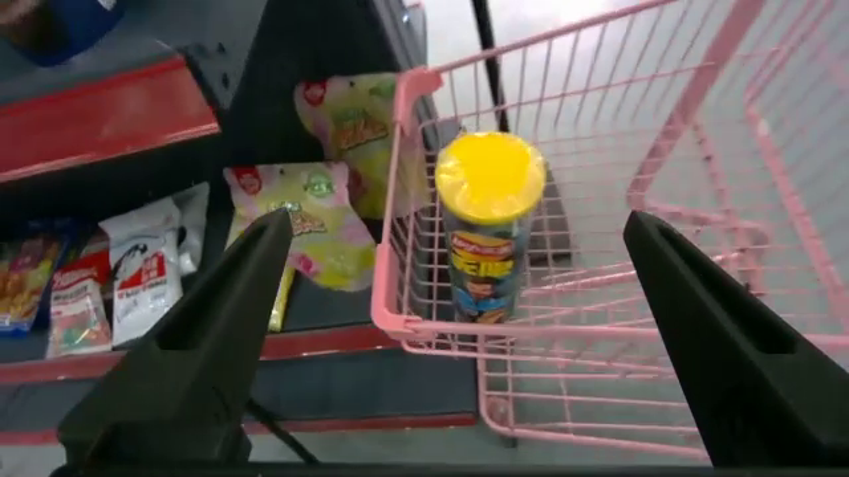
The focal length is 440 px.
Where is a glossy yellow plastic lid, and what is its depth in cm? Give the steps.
Location: (491, 166)
Edge pixels: (435, 178), (544, 178)
Span in pixels = 544 − 435 = 109 px
Physical span ≈ 6.7 cm
Depth = focal length × physical span / span in pixels = 440 × 6.7 / 109 = 27.0 cm
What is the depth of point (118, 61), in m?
0.235
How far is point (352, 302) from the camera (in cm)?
60.0
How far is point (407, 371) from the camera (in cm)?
94.1
